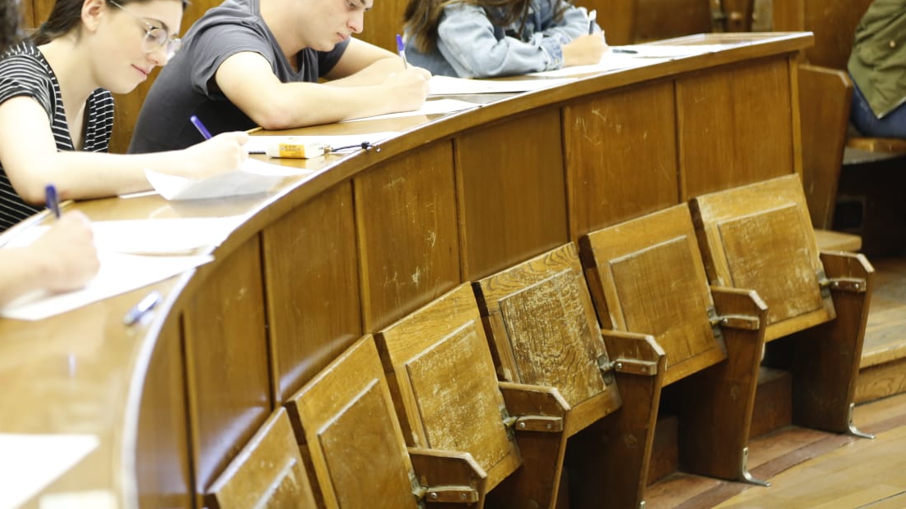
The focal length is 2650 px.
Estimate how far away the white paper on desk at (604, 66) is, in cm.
598.6
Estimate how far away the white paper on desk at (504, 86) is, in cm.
579.3
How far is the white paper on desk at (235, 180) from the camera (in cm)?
475.6
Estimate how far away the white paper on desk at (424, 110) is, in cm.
548.0
